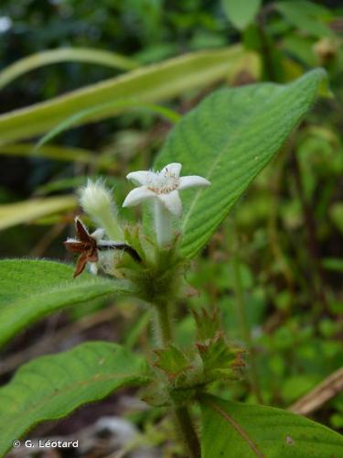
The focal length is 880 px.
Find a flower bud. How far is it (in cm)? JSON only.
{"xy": [101, 208], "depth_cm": 14.9}
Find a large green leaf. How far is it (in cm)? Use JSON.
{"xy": [231, 146], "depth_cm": 16.9}
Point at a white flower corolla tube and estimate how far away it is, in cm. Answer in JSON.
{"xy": [162, 195], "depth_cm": 14.0}
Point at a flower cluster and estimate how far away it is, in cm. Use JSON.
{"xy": [111, 224], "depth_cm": 14.9}
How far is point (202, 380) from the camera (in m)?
0.15
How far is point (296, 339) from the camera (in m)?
0.24
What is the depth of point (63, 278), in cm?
14.0
